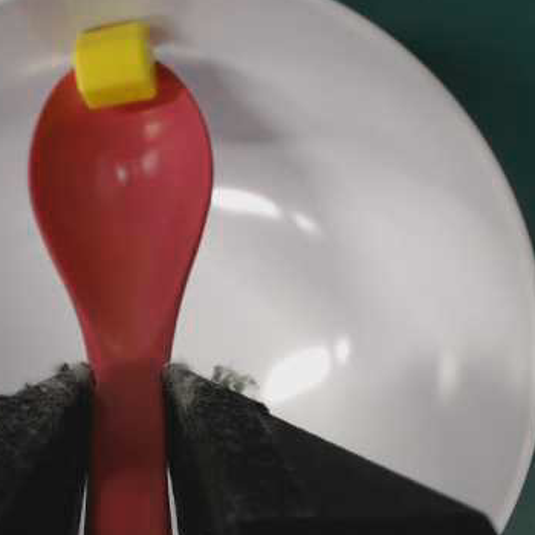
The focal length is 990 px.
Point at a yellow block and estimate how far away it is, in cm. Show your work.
Location: (115, 63)
Edge pixels: (75, 72), (154, 58)
Size in the image = sqrt((154 - 75)^2 + (72 - 58)^2) = 80 px
Actual size: about 1.5 cm
Depth = focal length * actual size / size in the image = 990 * 1.5 / 80 = 18.6 cm
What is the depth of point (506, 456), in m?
0.183
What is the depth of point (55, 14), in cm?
19.3
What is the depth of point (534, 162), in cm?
23.4
